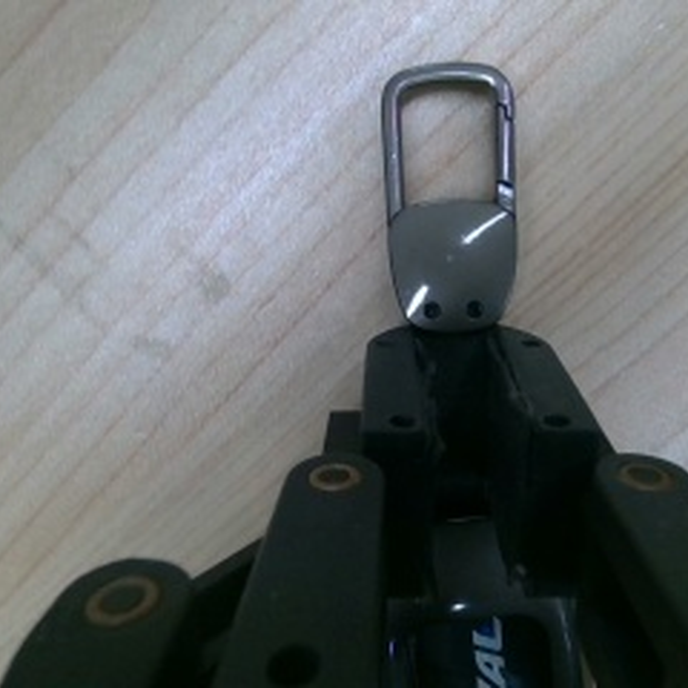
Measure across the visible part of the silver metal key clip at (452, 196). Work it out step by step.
True size ≈ 2.1 cm
Edges: (388, 200), (514, 194)
Size in the image = √((514 - 388)² + (200 - 194)²) = 126 px
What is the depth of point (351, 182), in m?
0.107
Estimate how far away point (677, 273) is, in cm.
11.0
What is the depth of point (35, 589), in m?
0.124
